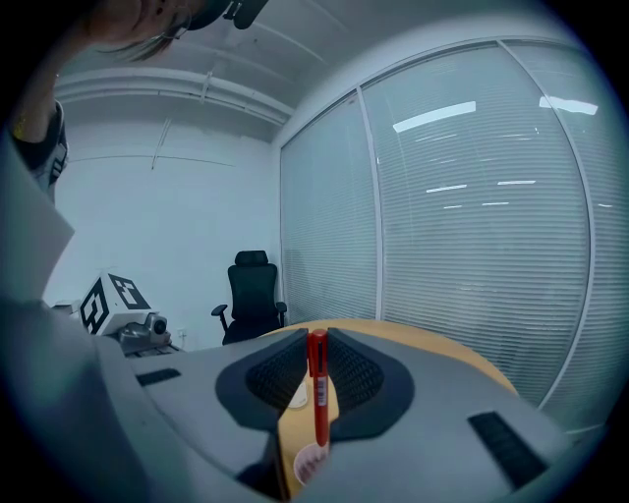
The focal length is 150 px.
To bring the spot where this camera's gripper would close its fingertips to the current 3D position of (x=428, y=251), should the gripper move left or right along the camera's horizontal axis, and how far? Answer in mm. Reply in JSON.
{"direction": "right", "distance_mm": 580}

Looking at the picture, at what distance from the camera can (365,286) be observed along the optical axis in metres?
0.931

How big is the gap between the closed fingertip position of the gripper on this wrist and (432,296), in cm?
82.6

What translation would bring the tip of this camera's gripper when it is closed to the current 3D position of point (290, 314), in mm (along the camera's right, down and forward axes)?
(-283, 669, 1519)

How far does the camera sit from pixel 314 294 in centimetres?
130.6

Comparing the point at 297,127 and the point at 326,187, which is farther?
the point at 297,127

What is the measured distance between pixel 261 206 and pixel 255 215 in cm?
15.1

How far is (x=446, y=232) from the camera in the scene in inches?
22.76

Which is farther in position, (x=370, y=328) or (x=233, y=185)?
(x=233, y=185)

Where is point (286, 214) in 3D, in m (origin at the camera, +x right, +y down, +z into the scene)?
(-0.316, -0.410, 1.569)

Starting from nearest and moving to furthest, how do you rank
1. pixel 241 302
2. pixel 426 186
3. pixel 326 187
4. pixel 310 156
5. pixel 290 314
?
pixel 426 186
pixel 326 187
pixel 310 156
pixel 241 302
pixel 290 314

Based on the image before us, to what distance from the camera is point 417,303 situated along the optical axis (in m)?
0.693

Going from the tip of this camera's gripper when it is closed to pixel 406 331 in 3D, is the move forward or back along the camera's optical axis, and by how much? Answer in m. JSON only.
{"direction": "forward", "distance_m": 0.535}

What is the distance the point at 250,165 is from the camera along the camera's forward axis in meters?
1.650

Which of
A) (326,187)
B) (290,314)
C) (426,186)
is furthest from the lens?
(290,314)

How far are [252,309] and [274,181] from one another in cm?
154.4

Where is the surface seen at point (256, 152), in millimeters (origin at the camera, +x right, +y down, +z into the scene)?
(-793, -1330, 1686)

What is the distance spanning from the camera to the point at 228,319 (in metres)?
1.492

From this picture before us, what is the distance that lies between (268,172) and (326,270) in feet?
5.106

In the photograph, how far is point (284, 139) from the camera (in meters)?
1.544

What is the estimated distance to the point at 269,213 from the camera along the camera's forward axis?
1.821m

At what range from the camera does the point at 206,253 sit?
1.375 m

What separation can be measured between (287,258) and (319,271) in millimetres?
498

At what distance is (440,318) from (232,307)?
1.877m

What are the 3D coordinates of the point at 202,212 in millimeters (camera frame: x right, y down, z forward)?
(-1201, -424, 1336)

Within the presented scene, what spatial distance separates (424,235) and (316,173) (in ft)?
3.175
